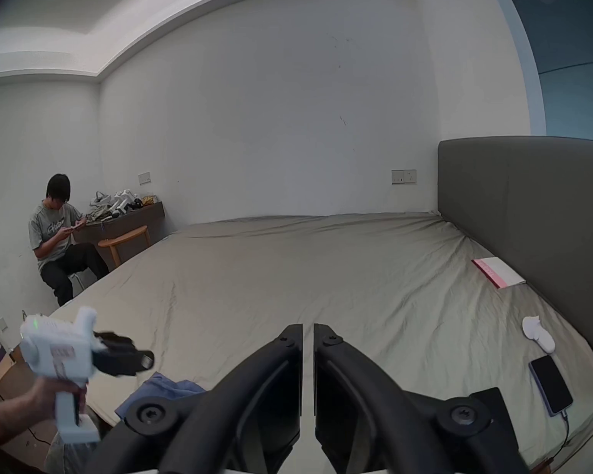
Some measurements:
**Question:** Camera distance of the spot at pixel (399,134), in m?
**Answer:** 1.201m.

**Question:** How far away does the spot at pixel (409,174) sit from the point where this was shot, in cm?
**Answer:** 128.0cm.

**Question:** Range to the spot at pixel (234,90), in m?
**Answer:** 1.302m.

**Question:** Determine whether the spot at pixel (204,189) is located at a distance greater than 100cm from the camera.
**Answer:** Yes.

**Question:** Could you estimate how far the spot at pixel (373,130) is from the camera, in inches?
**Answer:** 48.4in.

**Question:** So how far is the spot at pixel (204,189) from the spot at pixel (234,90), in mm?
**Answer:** 793mm.

